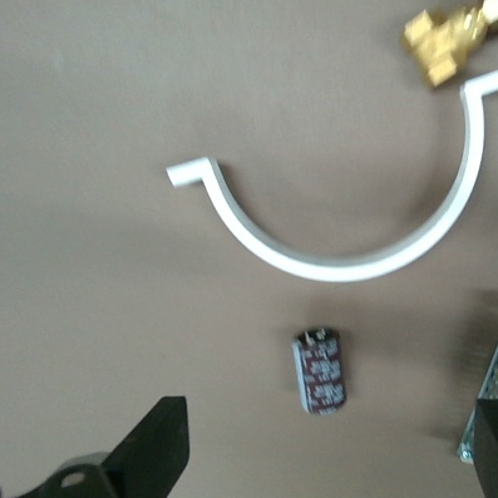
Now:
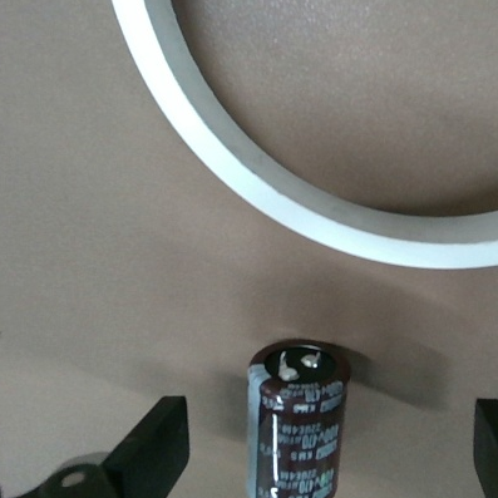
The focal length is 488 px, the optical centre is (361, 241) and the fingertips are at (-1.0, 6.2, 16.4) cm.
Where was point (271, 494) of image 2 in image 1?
[314, 402]
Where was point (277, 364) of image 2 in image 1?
[305, 337]
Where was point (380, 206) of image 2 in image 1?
[339, 255]
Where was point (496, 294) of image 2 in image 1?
[400, 283]
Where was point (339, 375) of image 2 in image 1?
[334, 338]
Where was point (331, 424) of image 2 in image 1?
[334, 360]
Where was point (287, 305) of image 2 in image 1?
[305, 312]
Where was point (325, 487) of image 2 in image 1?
[339, 394]
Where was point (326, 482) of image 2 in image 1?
[339, 392]
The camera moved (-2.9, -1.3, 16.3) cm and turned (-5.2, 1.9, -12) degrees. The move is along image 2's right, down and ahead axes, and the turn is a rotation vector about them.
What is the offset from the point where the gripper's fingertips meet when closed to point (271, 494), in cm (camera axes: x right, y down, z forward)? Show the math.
Same point in image 1: (314, 402)
Lens distortion: small
Without the rotation = (314, 402) rotated by (5.2, -1.9, 12) degrees = (272, 341)
Disparity in y = 341 - 494 = -153 px
Pixels from centre = 341 - 241 = 100 px
Depth = (focal length * move down - pixels from centre * move ahead) / disparity = (488 * (-1.3) - 100 * 16.3) / (-153) = (-634.4 - 1630) / (-153) = -2264.4 / (-153) = 14.8 cm
Right of the camera = (x - centre x) * depth / focal length = (271 - 361) * 14.8 / 488 = -2.7 cm
Down from the camera = (y - centre y) * depth / focal length = (494 - 241) * 14.8 / 488 = 7.7 cm
From the fingertips = (right, down, depth) - fingertips = (-2.7, 7.7, 14.8) - (-1.0, 6.2, 16.4) = (-1.7, 1.5, -1.6) cm
Is that point where the fingertips would close? maybe
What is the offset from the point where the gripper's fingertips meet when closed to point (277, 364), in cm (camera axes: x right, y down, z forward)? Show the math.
Same point in image 1: (305, 337)
Lens distortion: small
Without the rotation = (305, 337) rotated by (5.2, -1.9, 12) degrees = (275, 277)
Disparity in y = 277 - 364 = -87 px
Pixels from centre = 277 - 241 = 36 px
Depth = (focal length * move down - pixels from centre * move ahead) / disparity = (488 * (-1.3) - 36 * 16.3) / (-87) = (-634.4 - 586.8) / (-87) = -1221.2 / (-87) = 14.0 cm
Right of the camera = (x - centre x) * depth / focal length = (277 - 361) * 14.0 / 488 = -2.4 cm
Down from the camera = (y - centre y) * depth / focal length = (364 - 241) * 14.0 / 488 = 3.5 cm
From the fingertips = (right, down, depth) - fingertips = (-2.4, 3.5, 14.0) - (-1.0, 6.2, 16.4) = (-1.4, -2.7, -2.4) cm
Is that point where the fingertips would close? no
